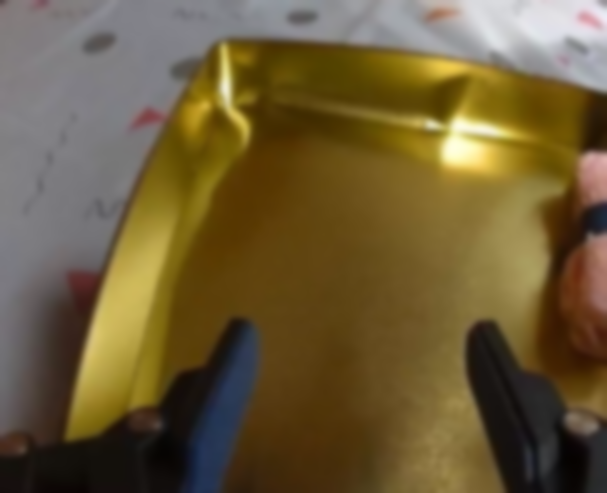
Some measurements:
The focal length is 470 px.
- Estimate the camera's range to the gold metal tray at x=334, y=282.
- 22.1 centimetres.
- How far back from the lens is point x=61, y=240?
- 22.9 centimetres.
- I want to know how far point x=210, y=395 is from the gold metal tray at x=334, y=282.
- 13.5 centimetres.
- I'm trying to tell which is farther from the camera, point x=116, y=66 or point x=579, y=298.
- Point x=116, y=66.
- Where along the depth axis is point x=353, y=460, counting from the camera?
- 17.2 centimetres.
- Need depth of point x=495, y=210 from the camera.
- 25.1 centimetres.
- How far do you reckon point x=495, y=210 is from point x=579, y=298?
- 8.0 centimetres.
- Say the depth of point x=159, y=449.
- 7.7 centimetres.
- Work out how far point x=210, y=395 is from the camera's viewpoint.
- 9.1 centimetres.
